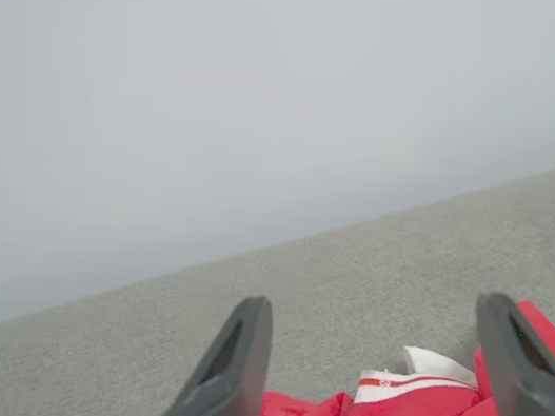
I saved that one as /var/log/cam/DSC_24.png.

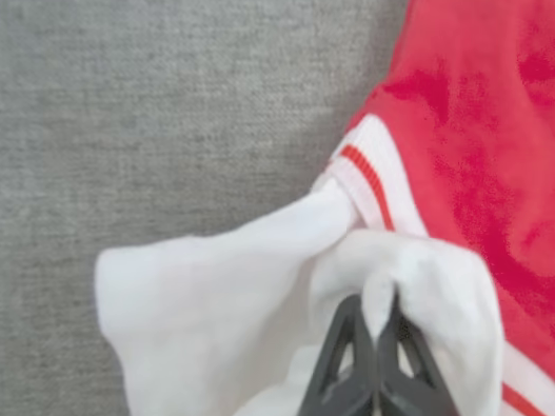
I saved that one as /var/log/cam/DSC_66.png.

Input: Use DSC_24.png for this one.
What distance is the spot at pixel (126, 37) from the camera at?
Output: 46.9 centimeters.
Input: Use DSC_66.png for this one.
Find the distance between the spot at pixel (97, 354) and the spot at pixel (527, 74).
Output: 12.5 centimeters.
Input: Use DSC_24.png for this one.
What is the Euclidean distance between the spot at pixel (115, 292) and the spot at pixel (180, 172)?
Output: 14.8 centimeters.
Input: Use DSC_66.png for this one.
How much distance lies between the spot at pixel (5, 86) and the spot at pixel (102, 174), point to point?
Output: 2.8 centimeters.
